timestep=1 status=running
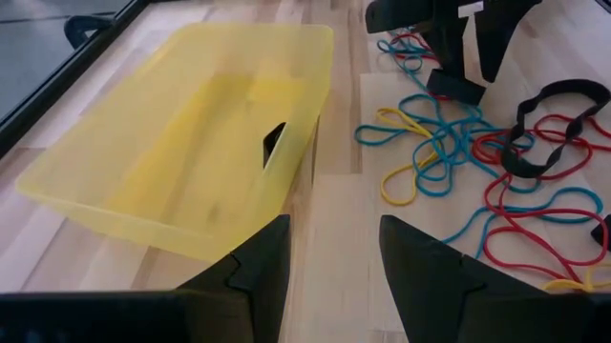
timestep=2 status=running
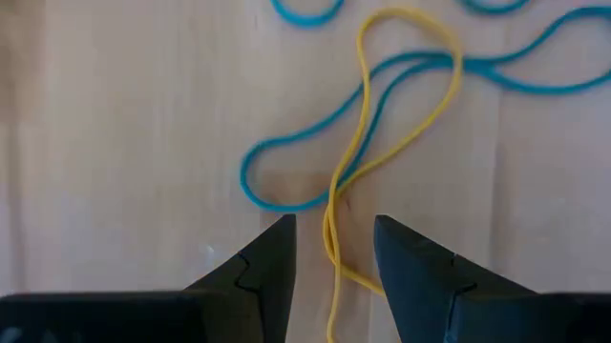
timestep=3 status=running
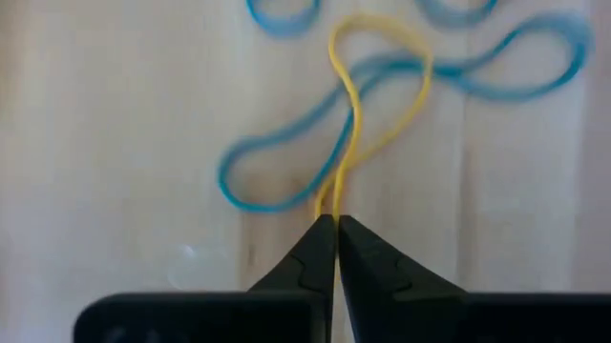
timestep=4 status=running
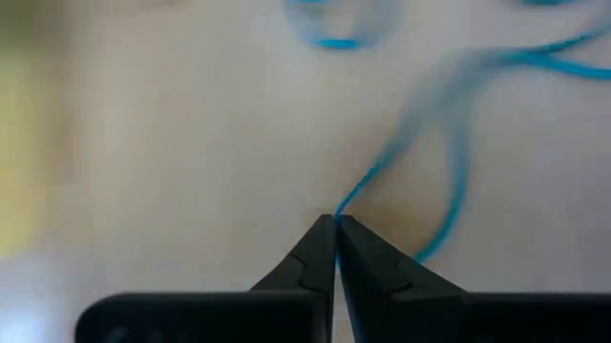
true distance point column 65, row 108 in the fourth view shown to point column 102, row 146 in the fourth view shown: 2.2 centimetres.
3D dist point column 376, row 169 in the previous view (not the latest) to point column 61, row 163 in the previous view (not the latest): 12.3 centimetres.
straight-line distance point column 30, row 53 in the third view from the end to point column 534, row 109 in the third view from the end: 19.3 centimetres.
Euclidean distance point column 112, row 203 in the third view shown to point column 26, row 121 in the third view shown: 4.6 centimetres.
